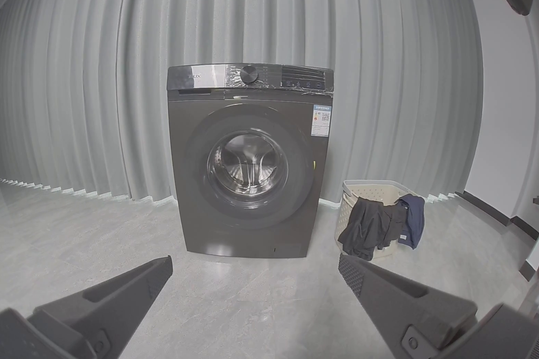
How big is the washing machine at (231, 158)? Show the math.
True span ≈ 58.8 cm
Edge pixels: (172, 157), (325, 162)
Span in the image = √((325 − 172)² + (162 − 157)²) = 153 px
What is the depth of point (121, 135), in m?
1.106
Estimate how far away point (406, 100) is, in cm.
107.9
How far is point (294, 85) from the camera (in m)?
0.558
